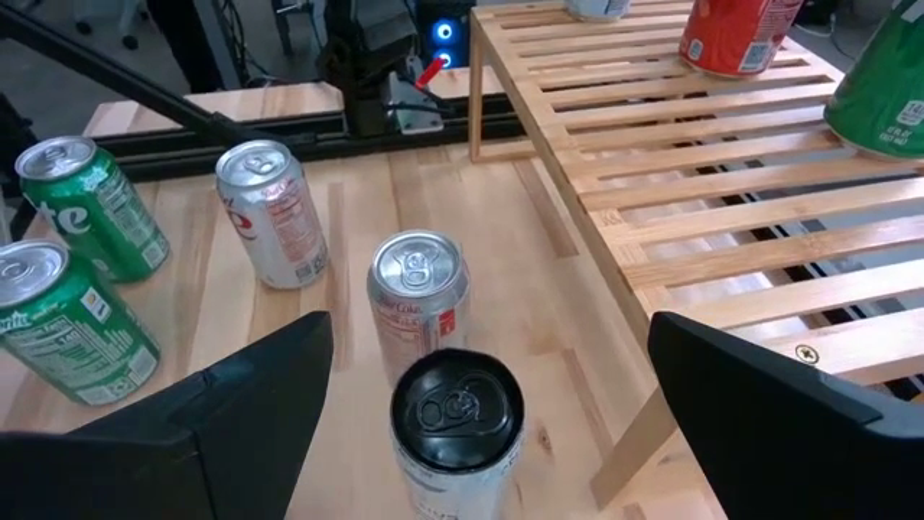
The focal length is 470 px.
[request] Considering only straight-line distance, is the red can located at (737,28) within 480 mm of the gripper's fingertips? True or false?
[reply] True.
[request] Which way across the photo must the silver can located at (264,194) be dragged so that it reaches the black-topped can located at (456,397)? Answer right or left.
[reply] Right.
[request] Okay, so there's the black-topped can located at (456,397). Is the silver can located at (264,194) farther from the camera than that, or closer?
[reply] Farther.
[request] which way does the red can located at (737,28) move in the image to get to the silver can located at (264,194), up or down?
[reply] Down.
[request] To place the black-topped can located at (456,397) at the red can located at (737,28), would a person move it down or up in the picture?
[reply] Up.
